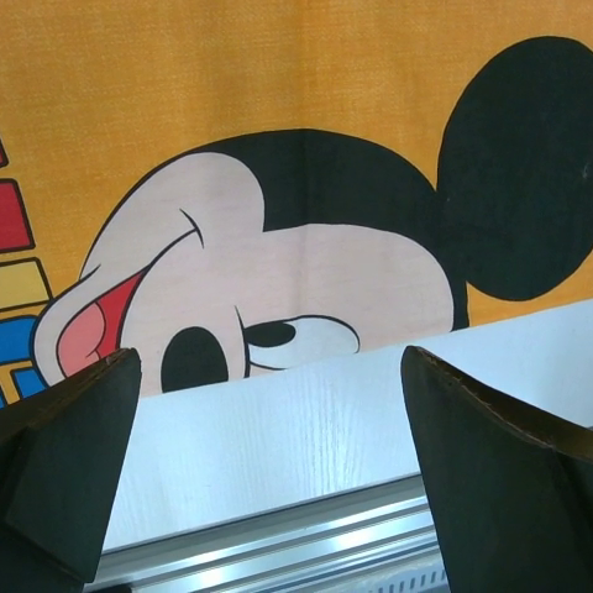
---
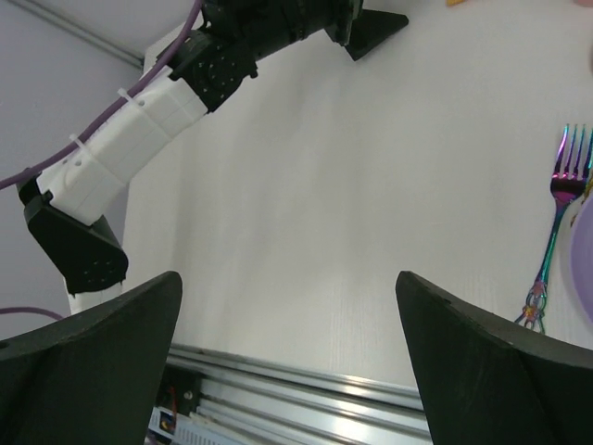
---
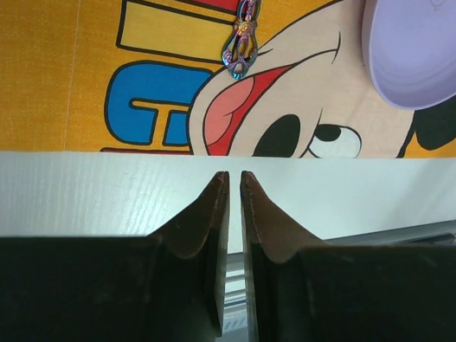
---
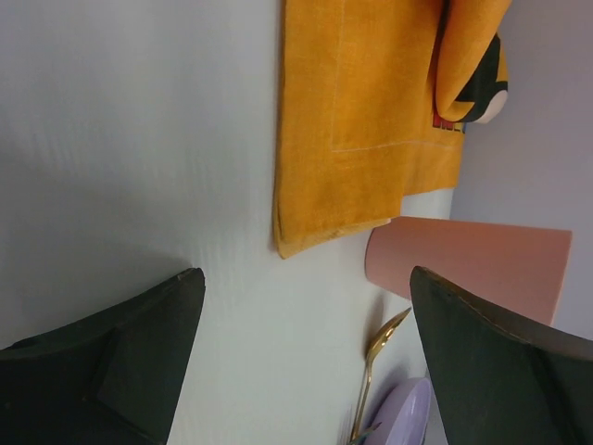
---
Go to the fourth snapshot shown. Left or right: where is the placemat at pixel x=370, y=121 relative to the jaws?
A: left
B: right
B

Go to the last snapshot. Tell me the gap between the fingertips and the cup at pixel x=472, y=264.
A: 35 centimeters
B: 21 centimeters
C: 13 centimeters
C

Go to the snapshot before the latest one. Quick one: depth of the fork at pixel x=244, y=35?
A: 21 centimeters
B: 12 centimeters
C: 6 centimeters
A

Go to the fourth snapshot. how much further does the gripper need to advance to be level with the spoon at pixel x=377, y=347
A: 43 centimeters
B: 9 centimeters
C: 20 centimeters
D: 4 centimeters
D

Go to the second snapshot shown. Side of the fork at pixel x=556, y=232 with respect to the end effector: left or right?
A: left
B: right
B

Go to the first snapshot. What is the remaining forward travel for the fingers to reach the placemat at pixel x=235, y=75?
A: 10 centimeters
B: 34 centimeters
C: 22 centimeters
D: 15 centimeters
D

